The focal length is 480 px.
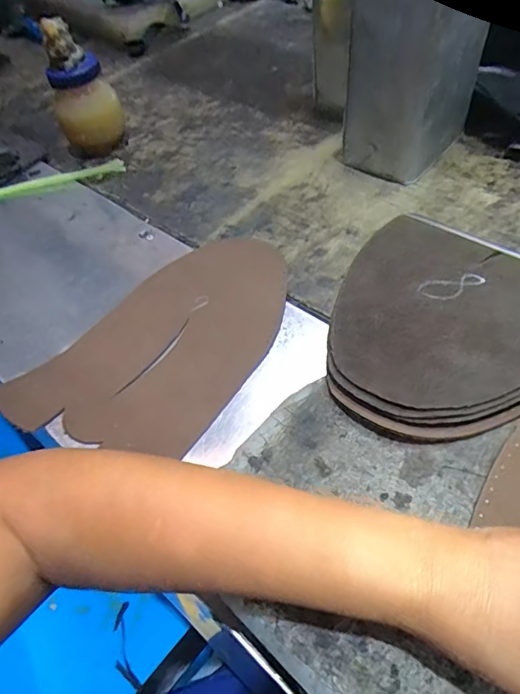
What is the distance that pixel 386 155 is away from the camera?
58.0 cm

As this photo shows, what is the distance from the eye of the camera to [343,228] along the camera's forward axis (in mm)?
553

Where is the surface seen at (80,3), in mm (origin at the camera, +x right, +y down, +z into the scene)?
(-389, -744, 1043)

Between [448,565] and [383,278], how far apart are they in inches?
8.16

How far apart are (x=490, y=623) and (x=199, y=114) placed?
2.469 ft

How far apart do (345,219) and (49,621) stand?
105.9cm

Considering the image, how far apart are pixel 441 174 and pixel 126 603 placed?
1033mm

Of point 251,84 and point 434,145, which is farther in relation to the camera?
point 251,84

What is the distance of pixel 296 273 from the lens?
51.0 cm

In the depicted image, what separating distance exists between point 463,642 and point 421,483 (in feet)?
0.340

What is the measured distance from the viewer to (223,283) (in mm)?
506

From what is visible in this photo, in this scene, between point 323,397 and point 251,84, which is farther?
point 251,84

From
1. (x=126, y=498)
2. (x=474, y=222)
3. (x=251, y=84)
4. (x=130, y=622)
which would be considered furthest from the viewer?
(x=130, y=622)

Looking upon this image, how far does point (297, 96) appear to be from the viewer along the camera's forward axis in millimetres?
751

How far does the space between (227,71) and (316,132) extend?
0.270 metres

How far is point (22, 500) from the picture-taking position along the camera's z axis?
0.213 m

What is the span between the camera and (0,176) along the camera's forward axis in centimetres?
62.1

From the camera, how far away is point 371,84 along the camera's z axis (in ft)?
1.717

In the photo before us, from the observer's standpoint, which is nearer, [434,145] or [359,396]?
[359,396]

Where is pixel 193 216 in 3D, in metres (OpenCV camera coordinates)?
(-0.082, -0.159, 0.588)

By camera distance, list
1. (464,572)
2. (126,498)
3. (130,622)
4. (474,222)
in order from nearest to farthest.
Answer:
(464,572) → (126,498) → (474,222) → (130,622)

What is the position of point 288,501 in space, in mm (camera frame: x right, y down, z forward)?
(13, 69, 215)

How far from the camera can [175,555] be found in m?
0.206
